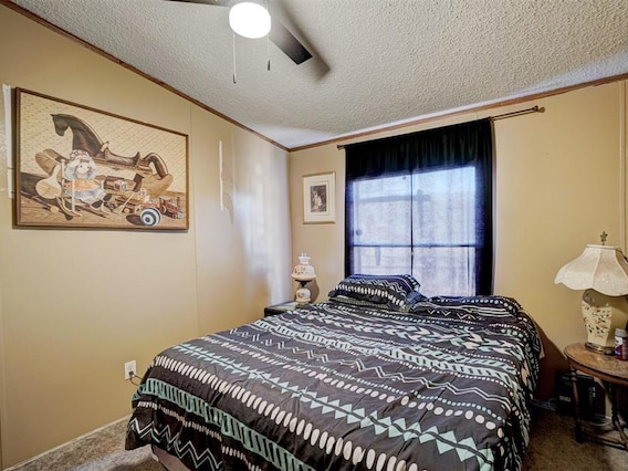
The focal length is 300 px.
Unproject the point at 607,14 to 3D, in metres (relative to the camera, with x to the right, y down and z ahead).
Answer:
(1.58, -1.19, 1.51)

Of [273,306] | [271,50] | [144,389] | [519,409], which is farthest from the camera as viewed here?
[273,306]

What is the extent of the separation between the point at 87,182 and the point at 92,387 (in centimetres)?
143

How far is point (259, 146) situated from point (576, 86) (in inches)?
116

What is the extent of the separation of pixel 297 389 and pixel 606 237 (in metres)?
2.39

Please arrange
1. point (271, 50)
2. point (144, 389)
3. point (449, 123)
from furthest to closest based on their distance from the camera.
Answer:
point (449, 123)
point (271, 50)
point (144, 389)

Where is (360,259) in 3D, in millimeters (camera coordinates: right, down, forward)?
(536, 265, 3301)

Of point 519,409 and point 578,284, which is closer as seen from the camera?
point 519,409

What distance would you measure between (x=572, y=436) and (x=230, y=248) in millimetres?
3074

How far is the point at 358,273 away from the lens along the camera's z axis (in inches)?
129

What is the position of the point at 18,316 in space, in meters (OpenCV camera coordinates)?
(-1.76, 0.48, 1.86)

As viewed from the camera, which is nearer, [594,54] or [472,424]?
[472,424]

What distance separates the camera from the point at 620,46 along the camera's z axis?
1734 mm

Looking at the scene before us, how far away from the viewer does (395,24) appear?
5.63 ft

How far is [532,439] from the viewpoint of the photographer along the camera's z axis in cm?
187

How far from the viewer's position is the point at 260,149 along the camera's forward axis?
11.4ft

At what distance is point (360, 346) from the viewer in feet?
5.70

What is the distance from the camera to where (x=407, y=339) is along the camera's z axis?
1.82 m

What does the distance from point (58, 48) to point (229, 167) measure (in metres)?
1.45

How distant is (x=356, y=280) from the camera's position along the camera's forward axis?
2896 mm

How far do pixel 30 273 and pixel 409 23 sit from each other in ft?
8.97

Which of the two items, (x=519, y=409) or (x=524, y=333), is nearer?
(x=519, y=409)

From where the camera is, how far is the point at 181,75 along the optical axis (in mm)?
2427
